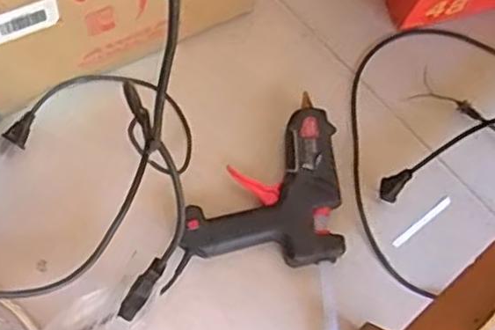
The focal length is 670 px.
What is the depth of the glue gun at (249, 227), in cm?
68.0
